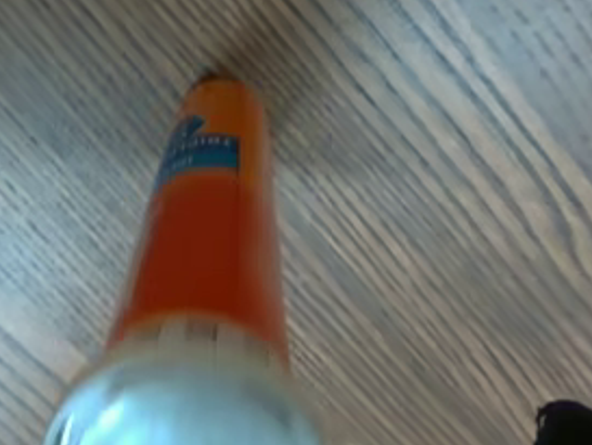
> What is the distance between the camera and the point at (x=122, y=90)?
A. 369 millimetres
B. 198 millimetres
B
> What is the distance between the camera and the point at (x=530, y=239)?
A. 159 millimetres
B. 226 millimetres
B
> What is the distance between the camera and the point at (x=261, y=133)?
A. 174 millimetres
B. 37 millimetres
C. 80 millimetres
A
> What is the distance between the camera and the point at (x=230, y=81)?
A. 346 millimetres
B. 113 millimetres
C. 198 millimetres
C
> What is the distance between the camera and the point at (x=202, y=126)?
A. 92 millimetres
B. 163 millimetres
B
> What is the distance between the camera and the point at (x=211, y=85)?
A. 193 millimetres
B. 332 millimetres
A
